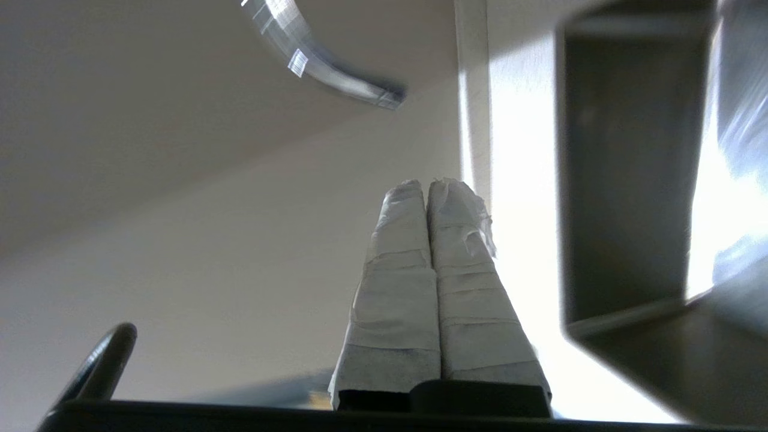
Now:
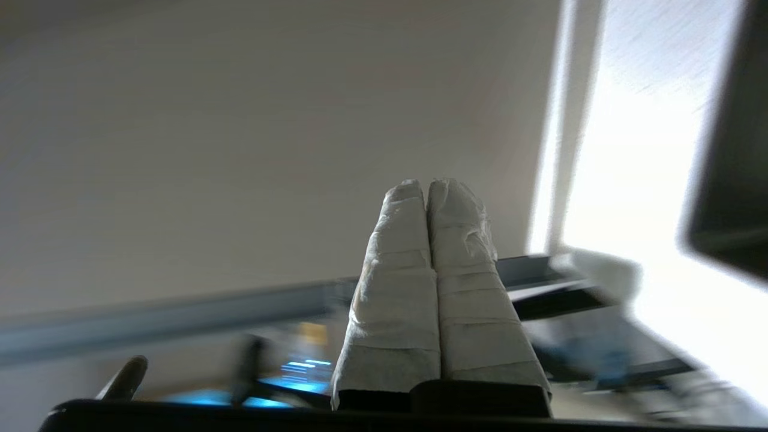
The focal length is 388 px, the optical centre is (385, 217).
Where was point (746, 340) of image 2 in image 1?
[605, 412]
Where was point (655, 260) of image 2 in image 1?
[548, 342]
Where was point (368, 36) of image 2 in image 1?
[322, 194]
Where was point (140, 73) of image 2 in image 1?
[160, 239]
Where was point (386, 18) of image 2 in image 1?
[333, 181]
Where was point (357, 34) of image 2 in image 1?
[313, 194]
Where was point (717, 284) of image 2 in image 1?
[584, 368]
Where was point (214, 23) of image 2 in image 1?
[211, 200]
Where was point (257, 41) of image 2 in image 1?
[242, 207]
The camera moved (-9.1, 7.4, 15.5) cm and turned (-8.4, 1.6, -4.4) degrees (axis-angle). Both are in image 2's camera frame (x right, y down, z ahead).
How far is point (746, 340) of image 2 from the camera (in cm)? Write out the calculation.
In image 1: (605, 412)
Lens distortion: small
Corrected for the turn = (605, 412) rotated by (8.4, -1.6, 4.4) degrees = (566, 357)
Disparity in x = 566 - 746 = -180 px
Pixels from centre = 566 - 385 = 181 px
Depth = (focal length * move right - pixels from centre * move ahead) / disparity = (388 * (-9.1) - 181 * 15.5) / (-180) = (-3530.8 - 2805.5) / (-180) = -6336.3 / (-180) = 35.2 cm
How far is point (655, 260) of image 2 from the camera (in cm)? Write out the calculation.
In image 1: (548, 342)
Lens distortion: small
Corrected for the turn = (548, 342) rotated by (8.4, -1.6, 4.4) degrees = (522, 292)
Disparity in x = 522 - 655 = -133 px
Pixels from centre = 522 - 385 = 137 px
Depth = (focal length * move right - pixels from centre * move ahead) / disparity = (388 * (-9.1) - 137 * 15.5) / (-133) = (-3530.8 - 2123.5) / (-133) = -5654.3 / (-133) = 42.5 cm
